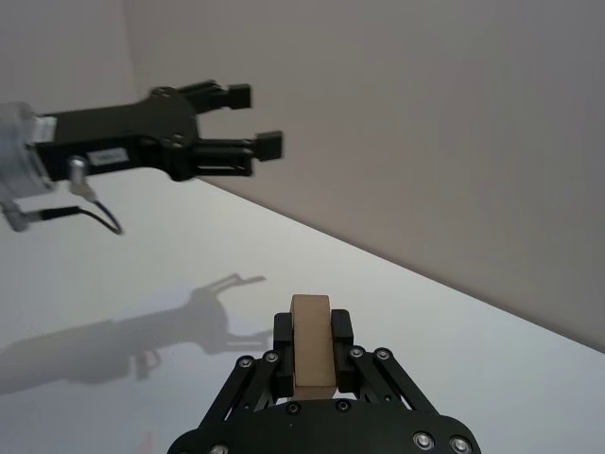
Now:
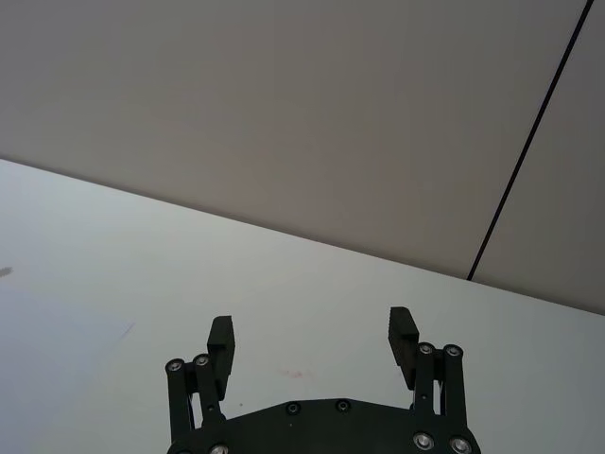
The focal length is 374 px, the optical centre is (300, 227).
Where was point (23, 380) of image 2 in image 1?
out of view
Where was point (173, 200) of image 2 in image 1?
[410, 266]
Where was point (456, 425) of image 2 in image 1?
on the gripper
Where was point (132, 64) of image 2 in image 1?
[404, 137]
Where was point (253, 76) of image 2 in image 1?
[554, 161]
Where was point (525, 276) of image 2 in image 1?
out of view
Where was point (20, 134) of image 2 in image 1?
[273, 185]
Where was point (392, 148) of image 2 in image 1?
out of view
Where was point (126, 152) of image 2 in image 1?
[371, 215]
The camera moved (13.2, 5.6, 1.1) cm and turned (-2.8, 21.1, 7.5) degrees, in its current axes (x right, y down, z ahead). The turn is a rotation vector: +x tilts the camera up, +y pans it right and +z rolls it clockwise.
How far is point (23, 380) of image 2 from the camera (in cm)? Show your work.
In image 1: out of view, so can't triangulate
Depth: about 26.9 cm
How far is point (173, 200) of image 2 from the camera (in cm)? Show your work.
In image 1: (410, 266)
Lens distortion: small
With the camera's turn undone = (410, 266) rotated by (2.8, -21.1, -7.5) degrees = (272, 241)
Disparity in x = 272 - 173 = 99 px
Pixels from centre = 272 - 300 = -28 px
Depth = (focal length * move right - pixels from centre * move ahead) / disparity = (374 * 13.2 - (-28) * 1.1) / 99 = (4936.8 - (-30.8)) / 99 = 4967.6 / 99 = 50.2 cm
